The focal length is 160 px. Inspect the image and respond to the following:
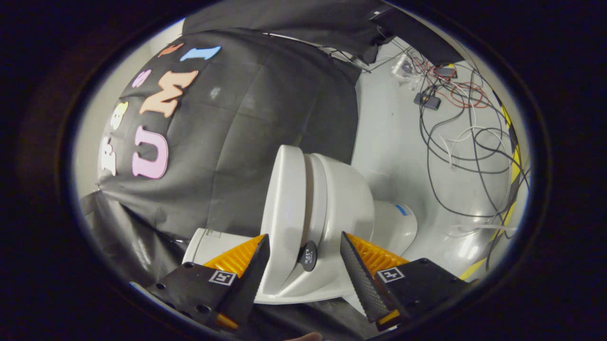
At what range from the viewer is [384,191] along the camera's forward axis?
0.55 metres

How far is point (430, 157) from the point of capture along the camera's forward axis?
0.38 metres

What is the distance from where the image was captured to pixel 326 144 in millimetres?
774

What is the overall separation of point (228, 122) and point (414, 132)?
2.565 ft

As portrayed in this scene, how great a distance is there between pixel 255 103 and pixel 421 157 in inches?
29.02

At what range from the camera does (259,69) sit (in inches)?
23.23

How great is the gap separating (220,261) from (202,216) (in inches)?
30.55

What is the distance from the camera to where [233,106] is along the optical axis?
605 mm

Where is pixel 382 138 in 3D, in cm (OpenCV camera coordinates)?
(33.8, -19.7, 62.1)

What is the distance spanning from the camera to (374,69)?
724 mm

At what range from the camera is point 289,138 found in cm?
71.6

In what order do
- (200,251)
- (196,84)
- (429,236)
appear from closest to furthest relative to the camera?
(429,236)
(200,251)
(196,84)

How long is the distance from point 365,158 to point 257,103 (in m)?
0.60

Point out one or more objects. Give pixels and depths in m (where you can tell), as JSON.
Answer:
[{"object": "seat", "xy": [316, 190]}, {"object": "white toilet", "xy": [332, 203]}, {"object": "bowl", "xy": [351, 203]}, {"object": "tank", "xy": [208, 241], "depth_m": 0.424}, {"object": "pale floor", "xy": [393, 141], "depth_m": 0.549}]

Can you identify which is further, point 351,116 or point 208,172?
point 351,116

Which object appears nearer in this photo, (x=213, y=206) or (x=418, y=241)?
(x=418, y=241)

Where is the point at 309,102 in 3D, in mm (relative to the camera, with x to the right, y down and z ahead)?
(12, -434, 710)

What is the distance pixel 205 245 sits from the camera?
15.77 inches
